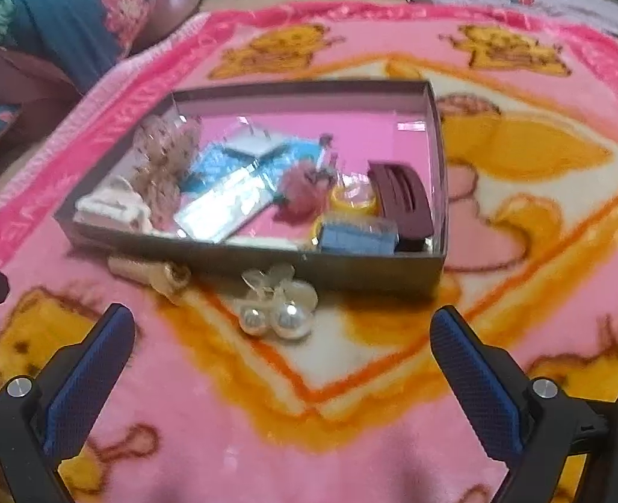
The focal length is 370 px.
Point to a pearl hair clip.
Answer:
(277, 306)

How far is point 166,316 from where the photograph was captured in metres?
0.23

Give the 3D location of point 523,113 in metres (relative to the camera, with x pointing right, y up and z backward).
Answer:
(0.238, 0.141, -0.332)

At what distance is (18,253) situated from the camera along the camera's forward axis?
0.29 meters

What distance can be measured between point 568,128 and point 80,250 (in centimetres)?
49.7

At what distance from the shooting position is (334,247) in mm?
203

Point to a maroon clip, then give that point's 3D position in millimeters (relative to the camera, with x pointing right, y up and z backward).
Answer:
(398, 191), at (61, 40, -245)

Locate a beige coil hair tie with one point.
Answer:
(148,273)

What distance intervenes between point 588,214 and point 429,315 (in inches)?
6.61

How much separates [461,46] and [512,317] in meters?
0.45

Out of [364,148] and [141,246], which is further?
[364,148]

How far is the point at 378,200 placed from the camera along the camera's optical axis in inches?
9.63

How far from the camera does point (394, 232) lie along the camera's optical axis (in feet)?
0.67

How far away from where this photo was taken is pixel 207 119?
0.40 meters

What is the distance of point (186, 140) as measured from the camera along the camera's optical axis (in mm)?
291

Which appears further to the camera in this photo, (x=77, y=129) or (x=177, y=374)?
(x=77, y=129)

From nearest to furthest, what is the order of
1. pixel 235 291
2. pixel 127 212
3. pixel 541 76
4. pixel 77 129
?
pixel 235 291
pixel 127 212
pixel 541 76
pixel 77 129

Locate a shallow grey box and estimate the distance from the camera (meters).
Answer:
[262,264], 0.220 meters

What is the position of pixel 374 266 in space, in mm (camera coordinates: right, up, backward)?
(36, -9, -202)

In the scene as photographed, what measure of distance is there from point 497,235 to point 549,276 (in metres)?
0.05

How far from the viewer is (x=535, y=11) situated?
569mm
